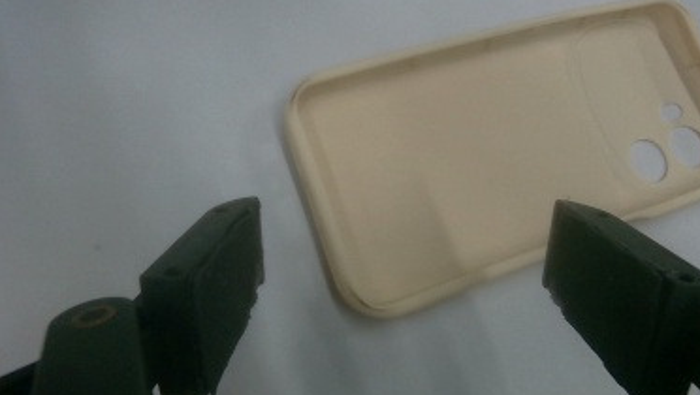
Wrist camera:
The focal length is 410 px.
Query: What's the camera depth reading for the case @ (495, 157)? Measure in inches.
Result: 5.7 in.
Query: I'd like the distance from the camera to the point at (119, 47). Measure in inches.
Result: 5.4 in.
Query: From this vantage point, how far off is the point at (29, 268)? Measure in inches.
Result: 4.7 in.
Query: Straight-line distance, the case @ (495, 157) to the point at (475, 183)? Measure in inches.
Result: 0.5 in.
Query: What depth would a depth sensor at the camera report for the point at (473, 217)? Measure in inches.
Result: 5.4 in.
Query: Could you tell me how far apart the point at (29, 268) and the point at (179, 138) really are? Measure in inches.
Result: 2.2 in.
